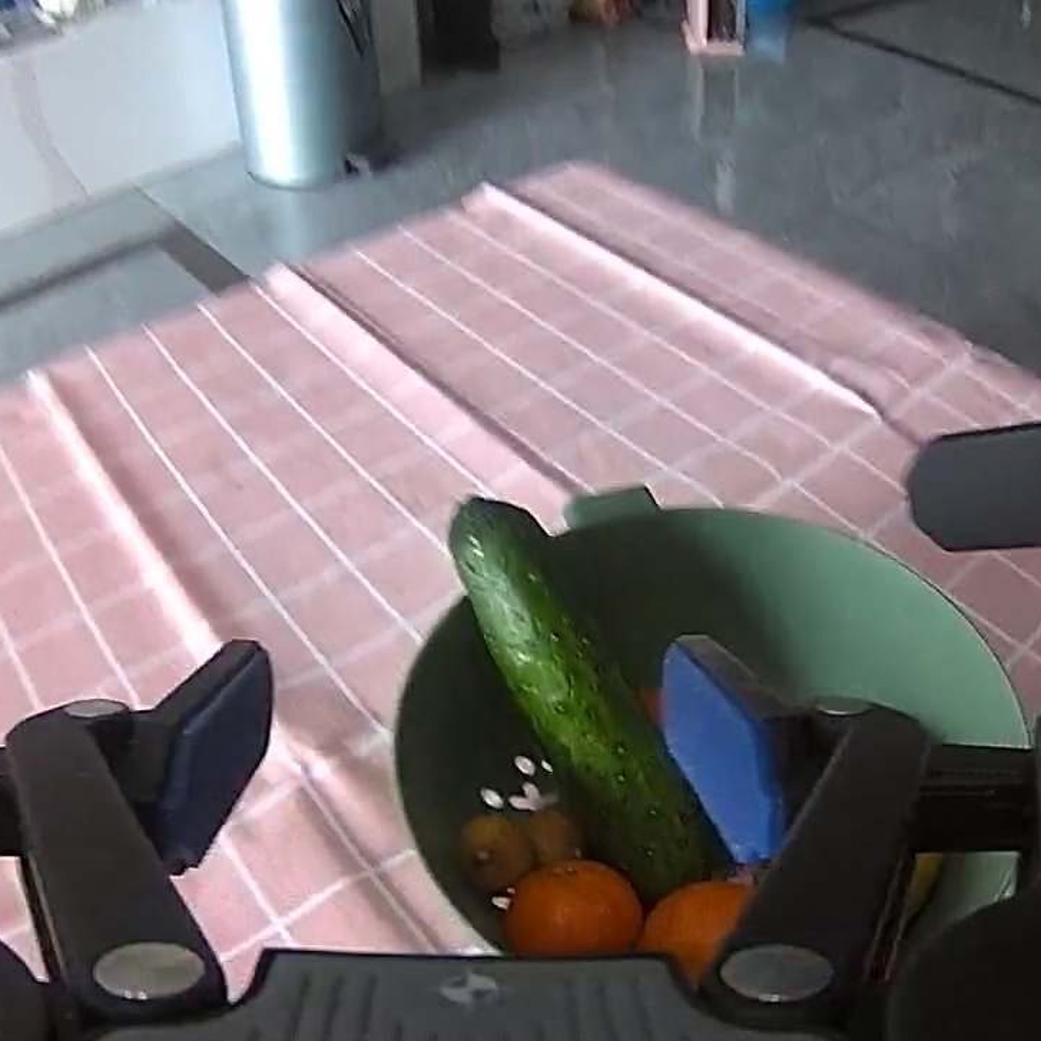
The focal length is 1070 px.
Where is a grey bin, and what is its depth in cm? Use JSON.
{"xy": [298, 9], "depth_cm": 158.1}
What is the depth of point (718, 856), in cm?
32.2
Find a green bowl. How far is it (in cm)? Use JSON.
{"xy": [815, 610], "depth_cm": 37.4}
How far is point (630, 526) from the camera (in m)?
0.38
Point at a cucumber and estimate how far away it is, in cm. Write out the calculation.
Location: (623, 785)
Endpoints: (529, 722), (619, 672)
Span in pixels = sqrt((619 - 529)^2 + (722 - 672)^2) = 103 px
Actual span: about 3.2 cm
Depth = focal length * actual span / span in pixels = 1070 * 3.2 / 103 = 33.2 cm
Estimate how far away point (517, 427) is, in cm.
55.2
